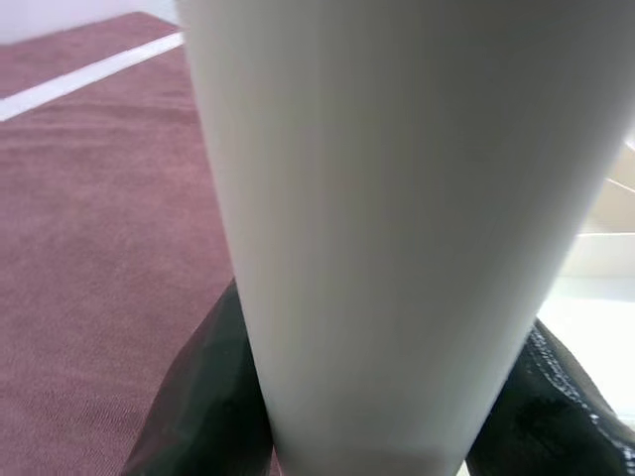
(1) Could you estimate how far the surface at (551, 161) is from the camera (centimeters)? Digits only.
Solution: 4.6
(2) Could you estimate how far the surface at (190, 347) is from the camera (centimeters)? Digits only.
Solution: 6.6
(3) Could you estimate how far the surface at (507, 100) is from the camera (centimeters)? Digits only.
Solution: 4.2
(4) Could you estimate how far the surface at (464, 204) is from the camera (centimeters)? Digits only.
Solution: 4.8
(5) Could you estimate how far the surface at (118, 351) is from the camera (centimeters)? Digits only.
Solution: 22.2
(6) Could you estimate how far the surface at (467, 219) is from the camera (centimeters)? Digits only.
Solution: 4.9
